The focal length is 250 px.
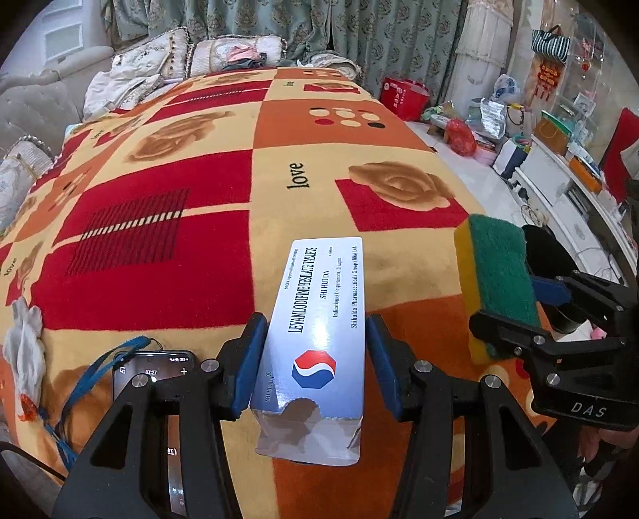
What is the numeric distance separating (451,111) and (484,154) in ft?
1.57

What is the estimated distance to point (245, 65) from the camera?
95.2cm

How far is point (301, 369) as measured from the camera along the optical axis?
3.70 inches

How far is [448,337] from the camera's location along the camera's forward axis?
172 millimetres

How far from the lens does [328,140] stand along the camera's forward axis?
0.35m

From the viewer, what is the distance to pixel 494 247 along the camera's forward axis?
0.429 feet

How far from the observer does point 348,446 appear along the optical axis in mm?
78

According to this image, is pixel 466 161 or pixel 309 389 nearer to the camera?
pixel 309 389

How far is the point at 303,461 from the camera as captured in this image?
78mm

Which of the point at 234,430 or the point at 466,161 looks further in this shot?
the point at 466,161

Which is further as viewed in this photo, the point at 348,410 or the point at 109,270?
the point at 109,270

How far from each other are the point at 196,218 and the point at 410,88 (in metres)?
2.16

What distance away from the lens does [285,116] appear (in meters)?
0.41

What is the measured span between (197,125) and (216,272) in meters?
0.35

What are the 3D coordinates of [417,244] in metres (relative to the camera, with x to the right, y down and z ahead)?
(0.100, -0.016, 0.229)

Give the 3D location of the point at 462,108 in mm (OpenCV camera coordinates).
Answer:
(1315, -1375, 1610)

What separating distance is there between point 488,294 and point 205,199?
276 mm
